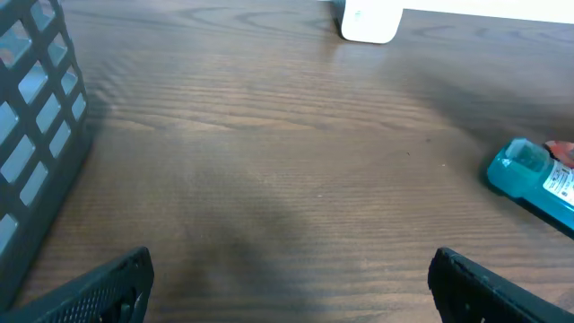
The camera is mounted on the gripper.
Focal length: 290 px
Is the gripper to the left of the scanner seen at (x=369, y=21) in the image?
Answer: yes
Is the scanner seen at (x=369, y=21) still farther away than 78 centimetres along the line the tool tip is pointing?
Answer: no
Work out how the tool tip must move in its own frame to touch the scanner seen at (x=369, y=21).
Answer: right 11.9 centimetres; up 7.1 centimetres; forward 40.2 centimetres
